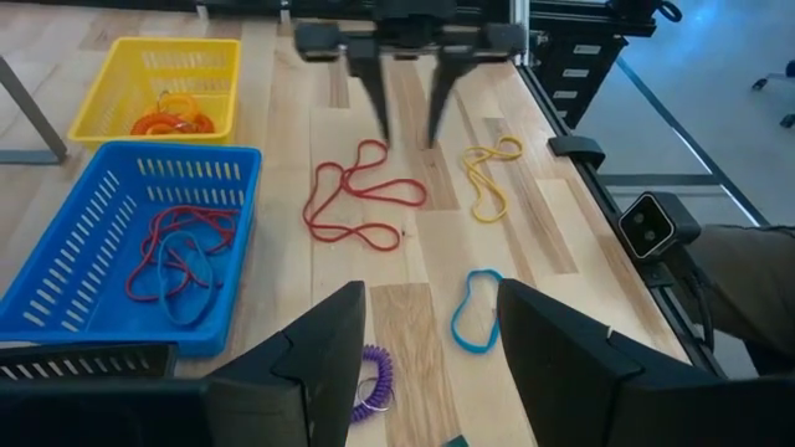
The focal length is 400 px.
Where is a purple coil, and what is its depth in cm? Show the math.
Pixel: (374, 354)
Opposite edges: (370, 415), (382, 348)
Span in the image = √((382 − 370)² + (415 − 348)²) = 68 px
Actual span ≈ 4.1 cm
Depth = focal length × actual span ÷ span in the image = 400 × 4.1 ÷ 68 = 24.1 cm
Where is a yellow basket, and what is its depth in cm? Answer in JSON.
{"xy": [153, 66], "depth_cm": 39.5}
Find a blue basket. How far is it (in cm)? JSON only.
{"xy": [67, 304], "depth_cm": 24.5}
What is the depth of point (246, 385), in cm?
4.0
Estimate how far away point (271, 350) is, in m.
0.066
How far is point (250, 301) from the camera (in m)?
0.286
